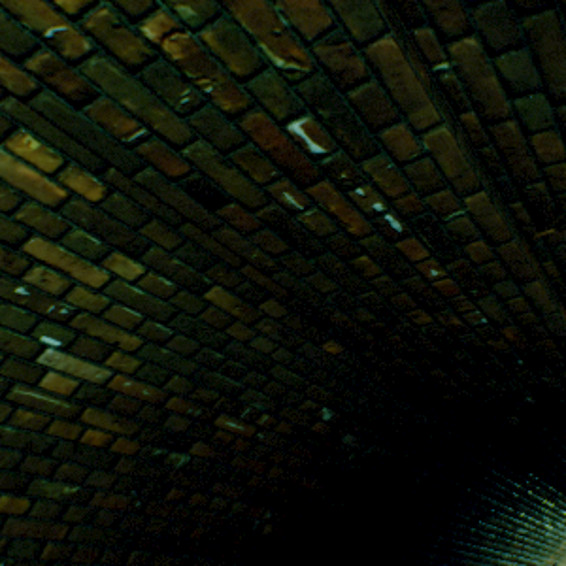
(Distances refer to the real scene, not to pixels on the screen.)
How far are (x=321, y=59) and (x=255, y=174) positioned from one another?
0.41 metres

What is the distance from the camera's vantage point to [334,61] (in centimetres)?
142

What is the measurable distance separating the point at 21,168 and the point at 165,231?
1.51 ft

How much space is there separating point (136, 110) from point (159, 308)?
0.96 metres

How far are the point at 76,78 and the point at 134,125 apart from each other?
0.56ft

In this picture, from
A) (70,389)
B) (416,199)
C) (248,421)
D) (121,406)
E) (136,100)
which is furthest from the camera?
(248,421)

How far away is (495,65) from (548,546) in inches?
312

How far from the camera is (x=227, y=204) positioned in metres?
1.84

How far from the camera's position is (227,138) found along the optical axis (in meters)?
1.62

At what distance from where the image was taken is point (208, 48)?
1.39m

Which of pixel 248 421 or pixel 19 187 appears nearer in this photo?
pixel 19 187

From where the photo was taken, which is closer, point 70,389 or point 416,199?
point 416,199

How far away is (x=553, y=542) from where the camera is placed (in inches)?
299

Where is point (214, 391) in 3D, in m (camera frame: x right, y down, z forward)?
(-0.31, 0.51, 2.78)

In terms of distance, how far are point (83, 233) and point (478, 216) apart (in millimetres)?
1252

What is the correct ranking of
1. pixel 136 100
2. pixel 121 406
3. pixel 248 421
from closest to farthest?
1. pixel 136 100
2. pixel 121 406
3. pixel 248 421

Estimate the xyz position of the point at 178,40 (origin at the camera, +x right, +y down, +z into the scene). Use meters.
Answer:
(-0.22, -0.51, 1.38)

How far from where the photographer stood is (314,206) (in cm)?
185

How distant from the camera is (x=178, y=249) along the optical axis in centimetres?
216

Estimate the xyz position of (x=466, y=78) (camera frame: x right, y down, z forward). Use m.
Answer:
(0.48, -0.52, 1.57)

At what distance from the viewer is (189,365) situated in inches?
103

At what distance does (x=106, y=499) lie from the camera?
2760 mm
